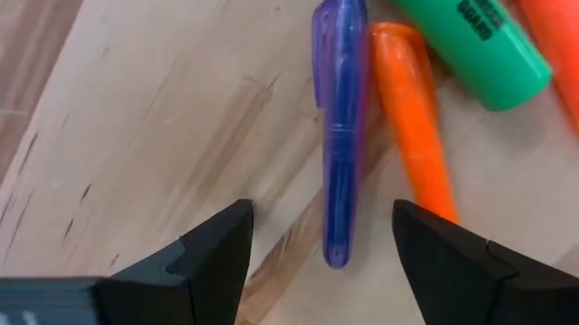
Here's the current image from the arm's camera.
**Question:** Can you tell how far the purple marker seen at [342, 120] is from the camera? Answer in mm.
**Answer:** The purple marker seen at [342, 120] sits about 86 mm away.

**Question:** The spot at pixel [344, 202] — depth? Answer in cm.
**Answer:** That's 9.6 cm.

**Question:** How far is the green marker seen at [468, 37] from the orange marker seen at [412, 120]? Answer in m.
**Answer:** It's about 0.025 m.

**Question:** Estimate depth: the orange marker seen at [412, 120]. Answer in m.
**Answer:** Maybe 0.088 m.

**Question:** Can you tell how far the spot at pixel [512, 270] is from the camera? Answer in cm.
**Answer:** 6.1 cm, roughly.

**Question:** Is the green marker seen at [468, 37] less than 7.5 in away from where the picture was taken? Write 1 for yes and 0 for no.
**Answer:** 1

